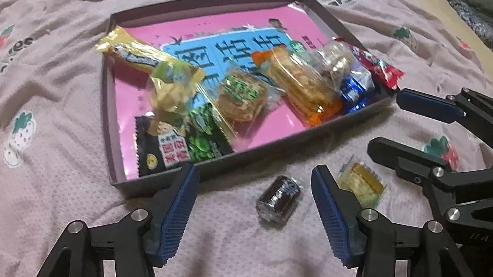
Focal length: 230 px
Tell me how wide the dark wrapped candy is. Give it in inches. -> roughly 1.0 in
Checking: how far is the dark wrapped candy from my camera right now? Give it in inches. -> It's about 6.4 in away.
